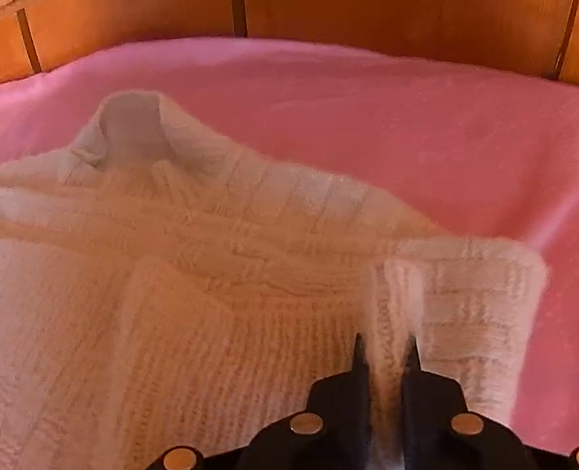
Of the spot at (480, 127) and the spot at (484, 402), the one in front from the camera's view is the spot at (484, 402).
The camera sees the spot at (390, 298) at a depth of 13 cm.
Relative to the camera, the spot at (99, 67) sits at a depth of 46 cm.
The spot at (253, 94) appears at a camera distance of 36 cm.
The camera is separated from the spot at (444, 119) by 31 cm.
